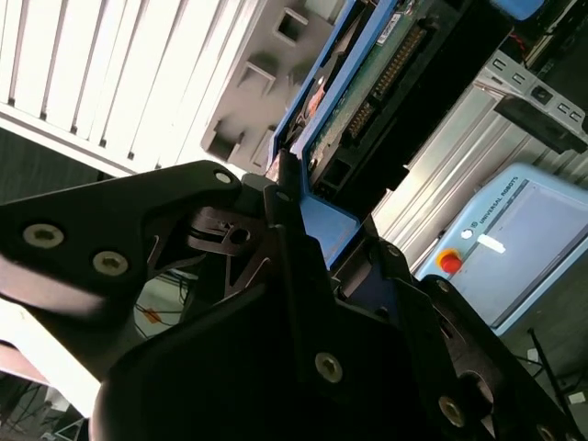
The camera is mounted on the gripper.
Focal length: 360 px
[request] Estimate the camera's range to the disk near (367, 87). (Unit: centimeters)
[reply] 12.5
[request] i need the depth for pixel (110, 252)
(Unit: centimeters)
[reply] 7.2
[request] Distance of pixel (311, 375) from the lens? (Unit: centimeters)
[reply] 6.4
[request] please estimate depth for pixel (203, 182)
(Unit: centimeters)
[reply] 10.3
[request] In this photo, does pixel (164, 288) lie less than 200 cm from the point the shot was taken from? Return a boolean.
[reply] true
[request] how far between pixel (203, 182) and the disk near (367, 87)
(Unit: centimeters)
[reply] 6.6
